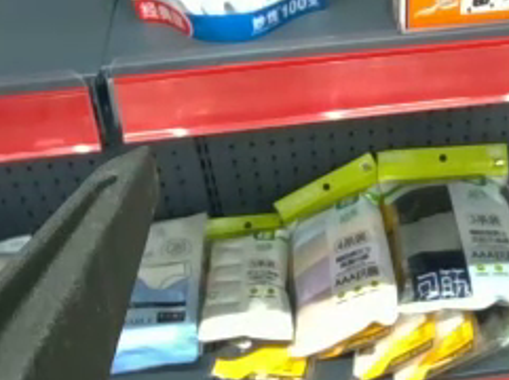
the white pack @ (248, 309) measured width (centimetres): 8.5
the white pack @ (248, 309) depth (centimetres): 74.2
